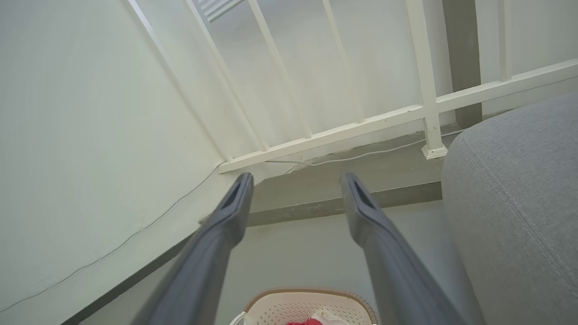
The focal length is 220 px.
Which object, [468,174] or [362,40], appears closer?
[468,174]

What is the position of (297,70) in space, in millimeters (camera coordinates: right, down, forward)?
(35, -383, 910)

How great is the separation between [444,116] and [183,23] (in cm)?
105.0

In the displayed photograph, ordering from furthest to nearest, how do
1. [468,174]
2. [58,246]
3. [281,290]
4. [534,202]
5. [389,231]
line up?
[58,246] → [281,290] → [468,174] → [534,202] → [389,231]

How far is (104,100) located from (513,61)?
1.294 metres

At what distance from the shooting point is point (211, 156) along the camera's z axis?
3.140 feet

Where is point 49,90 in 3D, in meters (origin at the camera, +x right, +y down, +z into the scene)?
(-0.762, -0.230, 0.653)

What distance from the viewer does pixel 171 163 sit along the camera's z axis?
0.888 meters

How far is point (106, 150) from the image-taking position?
0.774 meters

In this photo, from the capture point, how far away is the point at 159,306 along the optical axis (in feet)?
0.171

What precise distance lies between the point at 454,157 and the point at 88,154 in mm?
1063

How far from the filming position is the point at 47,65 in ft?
2.092

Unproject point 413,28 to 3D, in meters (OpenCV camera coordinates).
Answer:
(0.329, -0.352, 0.564)

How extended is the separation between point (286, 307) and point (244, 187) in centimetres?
48.3

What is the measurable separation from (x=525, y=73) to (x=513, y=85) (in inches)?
1.91

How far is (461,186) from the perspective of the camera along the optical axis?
0.340 metres

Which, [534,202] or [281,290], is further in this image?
[281,290]

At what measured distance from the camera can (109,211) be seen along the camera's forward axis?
81.9 cm

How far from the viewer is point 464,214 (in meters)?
0.326

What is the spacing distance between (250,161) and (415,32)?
2.282ft

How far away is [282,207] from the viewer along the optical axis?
829mm

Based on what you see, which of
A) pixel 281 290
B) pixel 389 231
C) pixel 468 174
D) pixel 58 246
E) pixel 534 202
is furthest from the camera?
pixel 58 246

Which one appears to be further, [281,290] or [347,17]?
[347,17]
